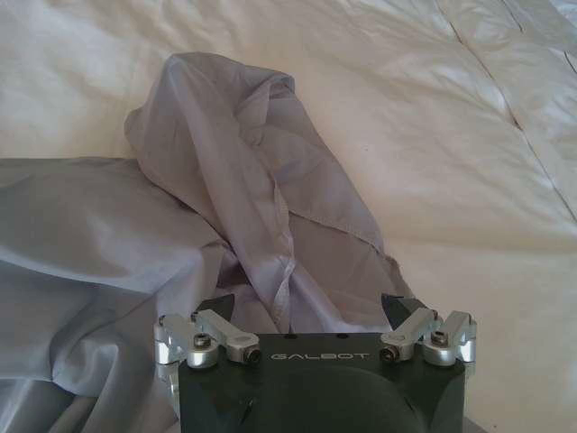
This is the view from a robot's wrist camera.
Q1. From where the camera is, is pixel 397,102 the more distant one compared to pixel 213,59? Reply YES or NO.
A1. YES

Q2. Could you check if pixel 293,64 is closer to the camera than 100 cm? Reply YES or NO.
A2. YES

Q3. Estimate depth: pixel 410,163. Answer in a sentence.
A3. Its depth is about 46.1 cm.

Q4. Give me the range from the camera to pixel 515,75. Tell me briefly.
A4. Somewhere near 68.8 cm.

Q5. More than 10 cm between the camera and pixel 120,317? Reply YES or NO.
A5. YES

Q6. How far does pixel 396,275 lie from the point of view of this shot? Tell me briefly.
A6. Close to 32.1 cm.

